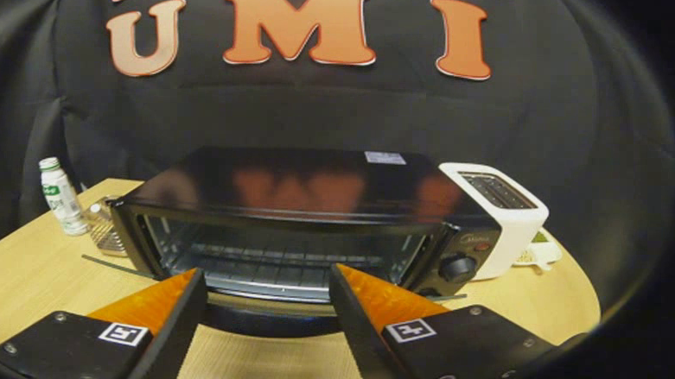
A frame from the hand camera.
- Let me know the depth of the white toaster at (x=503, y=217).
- about 0.299 m
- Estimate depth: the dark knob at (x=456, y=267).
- about 0.219 m
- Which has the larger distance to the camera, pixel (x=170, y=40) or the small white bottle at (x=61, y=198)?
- pixel (x=170, y=40)
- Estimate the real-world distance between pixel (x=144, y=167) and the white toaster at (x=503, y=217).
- about 1.000 m
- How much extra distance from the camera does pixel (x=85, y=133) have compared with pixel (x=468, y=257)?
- about 0.507 m
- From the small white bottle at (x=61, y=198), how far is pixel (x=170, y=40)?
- about 0.575 m
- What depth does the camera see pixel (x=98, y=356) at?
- about 0.044 m
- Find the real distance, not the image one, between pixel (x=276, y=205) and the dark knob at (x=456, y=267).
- about 0.169 m
